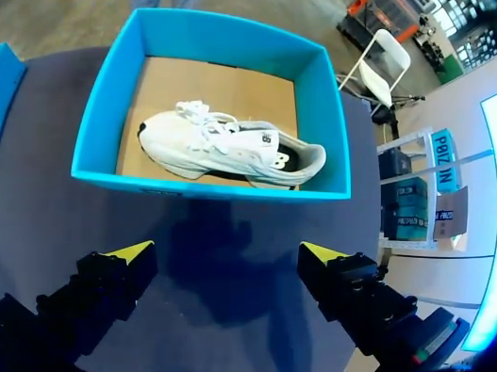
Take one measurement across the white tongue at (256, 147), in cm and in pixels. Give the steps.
Real span ≈ 5.3 cm
Edge pixels: (237, 147), (277, 147)
Span in pixels = 277 − 237 = 40 px
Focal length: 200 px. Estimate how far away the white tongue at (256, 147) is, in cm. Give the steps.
Distance from the camera = focal length × real span ÷ span in pixels = 200 × 5.3 ÷ 40 = 26.5 cm
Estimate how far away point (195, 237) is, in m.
0.329
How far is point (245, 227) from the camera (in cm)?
35.3
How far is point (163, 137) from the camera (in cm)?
27.7
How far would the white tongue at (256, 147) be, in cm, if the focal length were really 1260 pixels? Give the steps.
Distance from the camera = focal length × real span ÷ span in pixels = 1260 × 5.3 ÷ 40 = 166.9 cm
